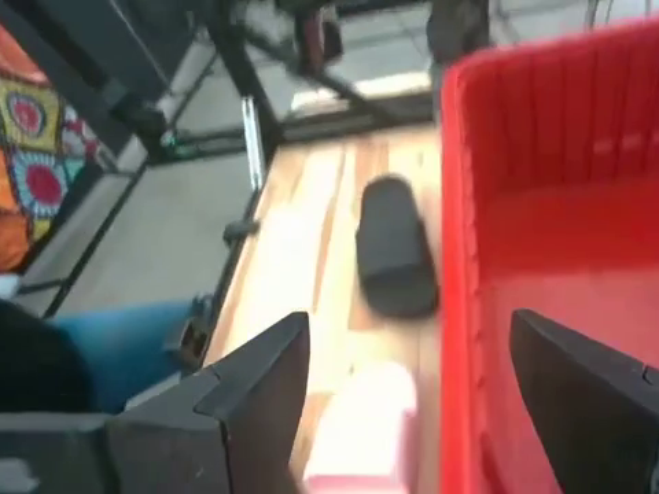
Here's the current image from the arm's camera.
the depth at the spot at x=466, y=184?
0.360 m
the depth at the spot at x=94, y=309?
2.061 m
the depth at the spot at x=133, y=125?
0.867 m
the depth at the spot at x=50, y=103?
2.415 m
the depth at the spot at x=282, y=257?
0.655 m
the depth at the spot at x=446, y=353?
0.266 m
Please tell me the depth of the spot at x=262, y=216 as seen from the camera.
0.730 m
